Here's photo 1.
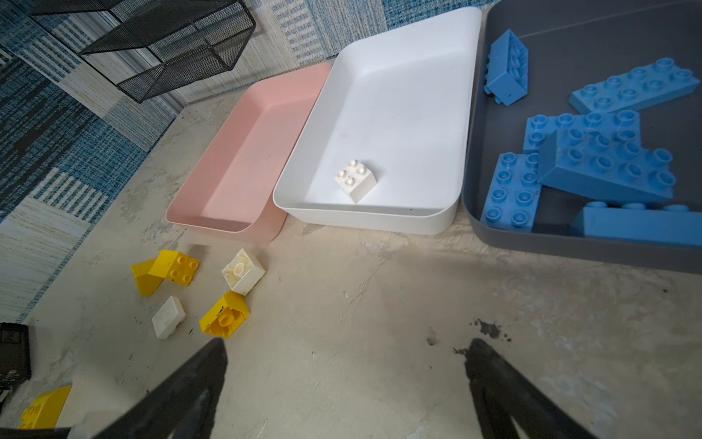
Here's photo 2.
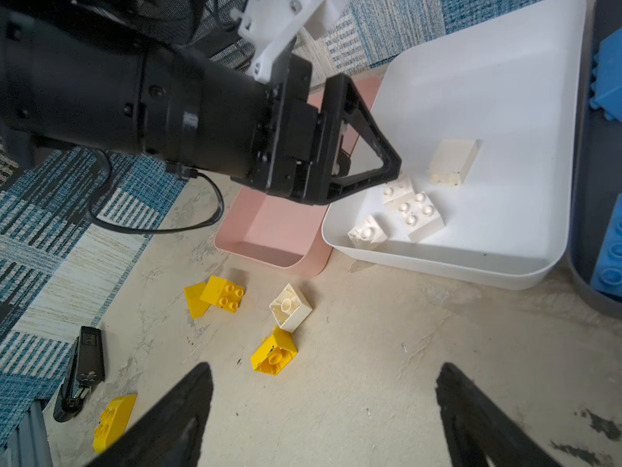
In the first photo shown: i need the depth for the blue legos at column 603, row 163 15.3 cm
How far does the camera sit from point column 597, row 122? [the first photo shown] 17.5 cm
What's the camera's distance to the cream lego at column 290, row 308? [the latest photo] 26.7 cm
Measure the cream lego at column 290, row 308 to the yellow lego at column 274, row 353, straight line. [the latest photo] 4.1 cm
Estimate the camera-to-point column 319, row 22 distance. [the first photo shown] 44.8 cm
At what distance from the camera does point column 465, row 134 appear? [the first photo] 24.9 cm
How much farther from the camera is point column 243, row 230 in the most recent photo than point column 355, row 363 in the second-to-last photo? 22.1 cm
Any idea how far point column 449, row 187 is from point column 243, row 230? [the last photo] 28.9 cm
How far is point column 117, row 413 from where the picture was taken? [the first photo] 25.9 cm
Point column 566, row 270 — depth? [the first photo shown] 16.5 cm
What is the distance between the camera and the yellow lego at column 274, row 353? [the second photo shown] 25.0 cm
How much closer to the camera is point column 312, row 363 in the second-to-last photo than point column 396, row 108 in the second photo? 13.8 cm
